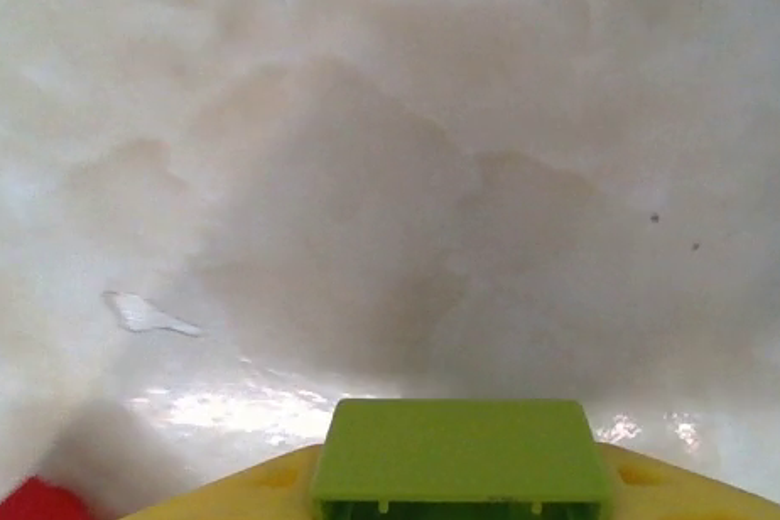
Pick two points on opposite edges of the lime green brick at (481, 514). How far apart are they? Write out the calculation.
Actual size ≈ 3.2 cm
Edges: (314, 514), (608, 514)
Apparent size = 608 - 314 = 294 px
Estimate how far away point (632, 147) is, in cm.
10.3
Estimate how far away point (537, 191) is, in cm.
10.6
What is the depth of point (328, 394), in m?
0.117
